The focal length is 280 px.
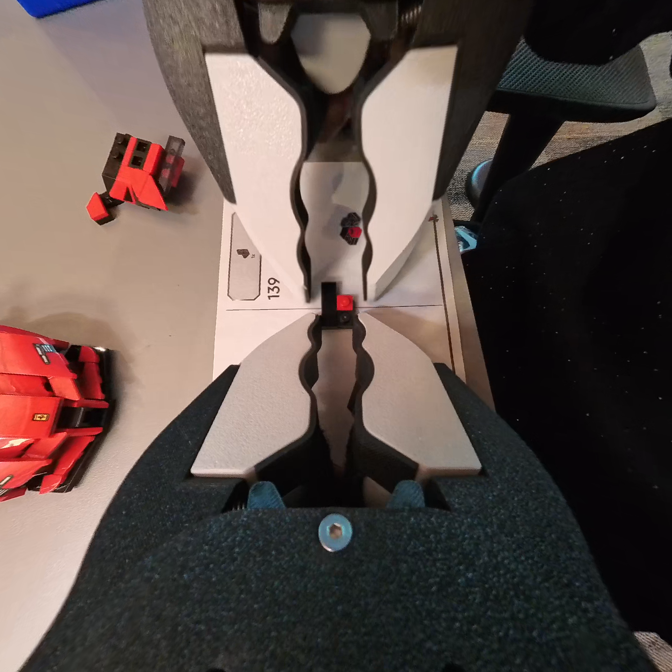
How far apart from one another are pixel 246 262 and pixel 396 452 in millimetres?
128

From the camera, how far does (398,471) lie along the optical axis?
0.220 ft

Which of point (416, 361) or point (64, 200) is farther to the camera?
point (64, 200)

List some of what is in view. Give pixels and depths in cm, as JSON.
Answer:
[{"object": "worktop", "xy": [109, 273], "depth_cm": 15.1}, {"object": "instruction booklet", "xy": [251, 329], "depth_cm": 14.6}]

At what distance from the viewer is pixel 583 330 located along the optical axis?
0.148 m

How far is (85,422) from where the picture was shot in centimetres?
12.4

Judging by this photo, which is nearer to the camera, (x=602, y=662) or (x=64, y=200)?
(x=602, y=662)

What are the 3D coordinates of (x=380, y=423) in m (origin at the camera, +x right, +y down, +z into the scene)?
(0.012, 0.023, 0.074)

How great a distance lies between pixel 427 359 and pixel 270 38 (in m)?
0.103

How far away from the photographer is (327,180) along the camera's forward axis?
16.8 cm

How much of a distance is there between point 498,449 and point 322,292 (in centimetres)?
10.3

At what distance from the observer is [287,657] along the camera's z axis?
0.123ft

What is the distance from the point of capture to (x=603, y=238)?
0.536 ft

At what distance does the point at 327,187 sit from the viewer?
16.7cm

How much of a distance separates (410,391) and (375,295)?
0.067m

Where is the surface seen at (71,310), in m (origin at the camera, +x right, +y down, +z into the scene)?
(-0.136, -0.013, 0.146)

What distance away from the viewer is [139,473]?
6.4 centimetres

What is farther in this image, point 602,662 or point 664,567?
point 664,567
